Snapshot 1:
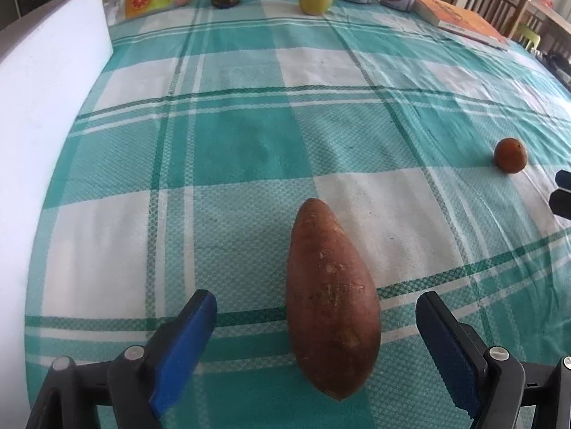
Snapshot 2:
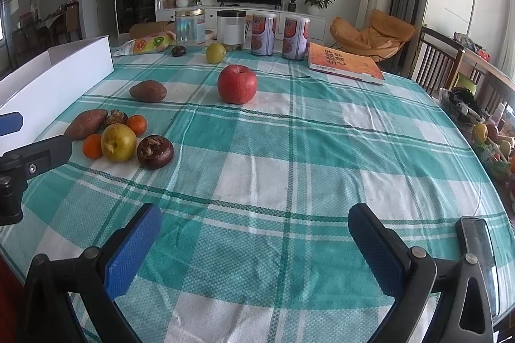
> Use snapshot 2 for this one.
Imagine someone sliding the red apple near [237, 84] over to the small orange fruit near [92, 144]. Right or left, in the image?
left
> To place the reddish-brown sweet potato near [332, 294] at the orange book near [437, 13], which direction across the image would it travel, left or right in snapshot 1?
right
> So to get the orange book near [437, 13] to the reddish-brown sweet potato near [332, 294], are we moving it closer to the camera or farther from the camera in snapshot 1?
closer
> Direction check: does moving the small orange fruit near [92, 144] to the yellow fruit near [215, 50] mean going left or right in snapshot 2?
right
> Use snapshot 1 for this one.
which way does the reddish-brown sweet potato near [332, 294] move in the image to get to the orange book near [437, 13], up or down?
up
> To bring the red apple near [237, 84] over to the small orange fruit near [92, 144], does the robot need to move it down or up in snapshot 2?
down
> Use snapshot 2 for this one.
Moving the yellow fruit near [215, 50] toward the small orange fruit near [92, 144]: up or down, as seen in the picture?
down
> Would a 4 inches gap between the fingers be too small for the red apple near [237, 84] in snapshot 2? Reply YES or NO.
NO
